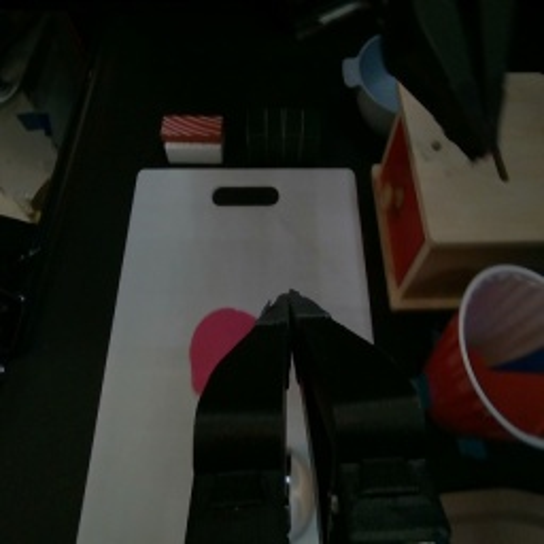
When you look at this picture and think about how far things are from the camera, which would you say is nearer, the spot at (x=173, y=338) or the spot at (x=154, y=489)? the spot at (x=154, y=489)
Tell me the distance from the viewpoint to the white board @ (x=183, y=256). 370 millimetres
Which lies at a shorter distance from the camera: the spot at (x=64, y=417) or the spot at (x=241, y=228)? the spot at (x=64, y=417)
Camera-wise, the spot at (x=498, y=241) or the spot at (x=22, y=324), which is closer? the spot at (x=498, y=241)
How far off is the spot at (x=109, y=309) from whoever took this picture? 348 millimetres
